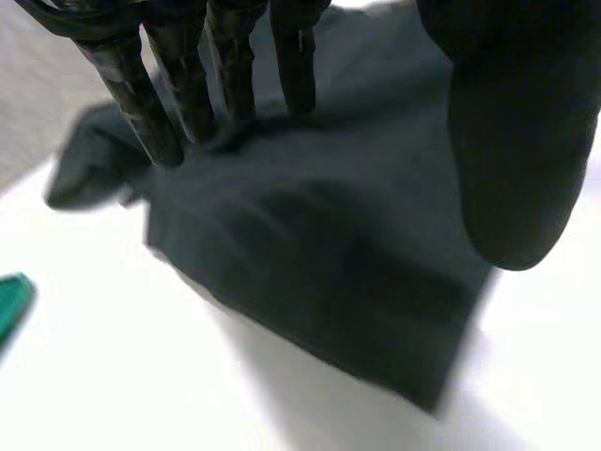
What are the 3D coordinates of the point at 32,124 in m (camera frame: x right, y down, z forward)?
(-0.463, -0.180, 0.629)

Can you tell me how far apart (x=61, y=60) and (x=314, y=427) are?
0.716m

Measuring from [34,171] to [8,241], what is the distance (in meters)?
0.295

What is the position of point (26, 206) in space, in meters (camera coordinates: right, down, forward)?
(-0.389, -0.032, 0.518)

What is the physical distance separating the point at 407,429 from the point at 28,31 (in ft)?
2.490

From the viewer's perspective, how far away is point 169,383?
22.7 cm

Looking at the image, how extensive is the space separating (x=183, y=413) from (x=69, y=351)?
114 mm

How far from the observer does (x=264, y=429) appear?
0.195 metres

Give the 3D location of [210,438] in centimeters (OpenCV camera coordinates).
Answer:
(-4.9, 11.4, 19.9)

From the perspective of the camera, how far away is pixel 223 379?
219 mm

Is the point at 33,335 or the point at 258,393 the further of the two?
the point at 33,335

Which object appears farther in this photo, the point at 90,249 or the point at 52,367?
the point at 90,249

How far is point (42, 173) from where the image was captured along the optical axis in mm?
617

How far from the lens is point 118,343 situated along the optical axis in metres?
0.257

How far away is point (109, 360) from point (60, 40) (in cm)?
60.8

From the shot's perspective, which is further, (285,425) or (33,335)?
(33,335)

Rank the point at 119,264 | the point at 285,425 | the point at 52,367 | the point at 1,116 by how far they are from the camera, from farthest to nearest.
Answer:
the point at 1,116 > the point at 119,264 > the point at 52,367 > the point at 285,425

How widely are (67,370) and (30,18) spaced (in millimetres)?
607

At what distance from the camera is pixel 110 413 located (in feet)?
0.729

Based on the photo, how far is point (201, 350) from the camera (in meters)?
0.236

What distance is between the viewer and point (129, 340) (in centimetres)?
25.7

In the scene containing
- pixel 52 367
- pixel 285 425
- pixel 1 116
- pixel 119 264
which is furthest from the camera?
pixel 1 116

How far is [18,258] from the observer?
37.7 centimetres
